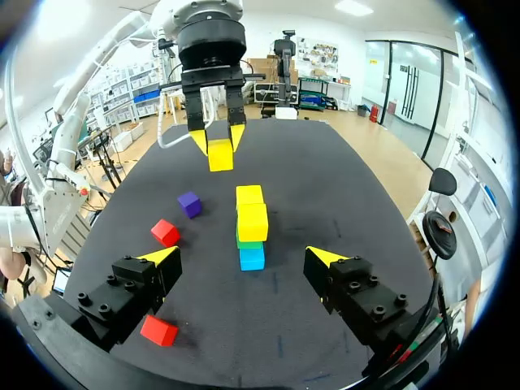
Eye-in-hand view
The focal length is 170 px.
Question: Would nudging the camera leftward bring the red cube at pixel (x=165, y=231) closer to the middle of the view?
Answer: yes

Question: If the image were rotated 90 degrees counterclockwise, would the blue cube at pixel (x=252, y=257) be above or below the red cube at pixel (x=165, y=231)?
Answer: above

